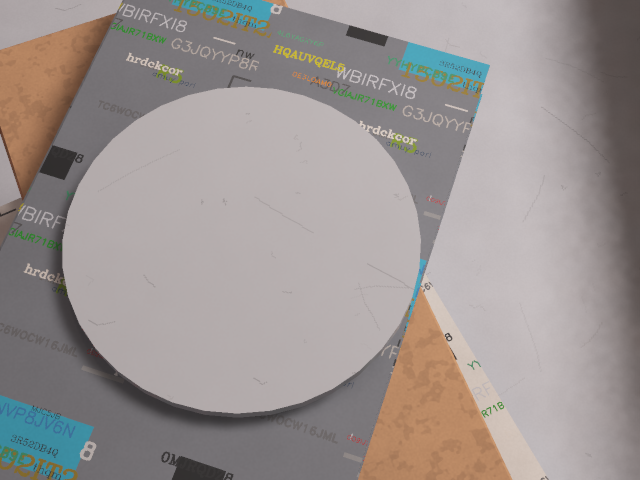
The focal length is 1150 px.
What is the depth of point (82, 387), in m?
0.312
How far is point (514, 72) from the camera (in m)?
0.506
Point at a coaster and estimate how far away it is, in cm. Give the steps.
Pixel: (241, 251)
Endpoints: (63, 252), (419, 252)
Size in pixels = 419 − 63 = 356 px
True size ≈ 10.0 cm
Distance = focal length × true size ÷ size in pixels = 1150 × 10.0 ÷ 356 = 32.3 cm
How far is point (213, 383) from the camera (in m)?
0.308
